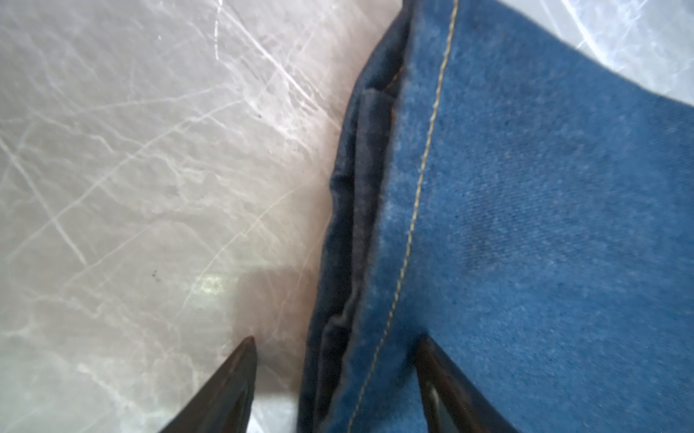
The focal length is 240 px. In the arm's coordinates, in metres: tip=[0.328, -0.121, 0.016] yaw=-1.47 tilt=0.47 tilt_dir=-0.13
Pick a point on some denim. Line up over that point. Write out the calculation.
Denim: pixel (509, 238)
Going straight down, the gripper lands at: (336, 352)
Gap right in the picture ≈ 0.061 m
Gap up in the picture ≈ 0.042 m
Picture right, in the arm's axes = (cos(yaw), sin(yaw)) = (cos(-1.47), sin(-1.47)) = (0.101, -0.995)
Picture up, in the arm's axes = (-sin(yaw), cos(yaw)) = (0.995, 0.101)
Move = gap right × picture right + gap up × picture up = 0.061 × (0.101, -0.995) + 0.042 × (0.995, 0.101) = (0.048, -0.056) m
New position = tip + move = (0.328, -0.121) + (0.048, -0.056) = (0.376, -0.177) m
Distance to move = √(0.048² + (-0.056)²) = 0.074 m
Lined up before the move (within 0.02 m)? 0.074 ≥ 0.02, so no
